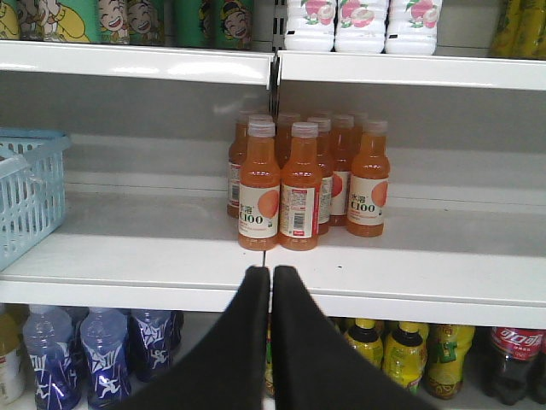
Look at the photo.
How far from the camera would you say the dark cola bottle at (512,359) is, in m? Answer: Somewhere near 0.741 meters.
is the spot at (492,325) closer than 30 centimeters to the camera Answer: no
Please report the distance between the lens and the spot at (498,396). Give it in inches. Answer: Close to 30.3 inches.
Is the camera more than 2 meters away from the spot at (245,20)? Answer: no
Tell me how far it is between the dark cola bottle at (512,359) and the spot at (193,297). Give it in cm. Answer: Roughly 57.1 centimeters.
